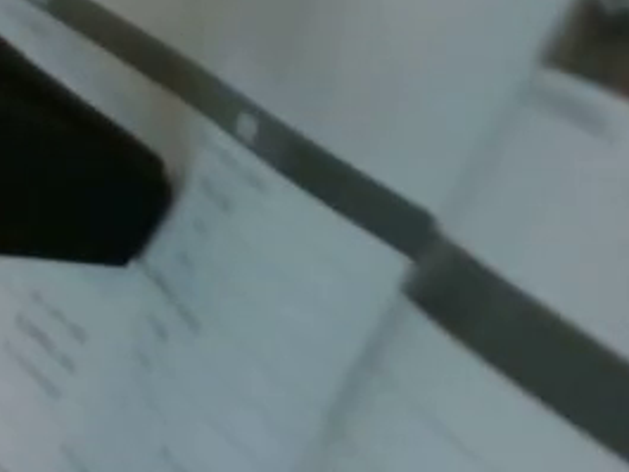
How far away does the surface at (29, 302) sit from the point where this was shot in inches? 11.9 in
Please give distance of the surface at (62, 302) from the surface at (29, 302). Use inches. 0.4 in
What is the Euclidean distance between the surface at (110, 273) and the surface at (134, 181) in inches? 1.1 in
Range to the surface at (62, 302) in inches? 11.7 in
Quick one: depth of the surface at (110, 273) in inches? 11.4 in
Please report the distance between the lens and the surface at (134, 181). Use inches. 10.6 in
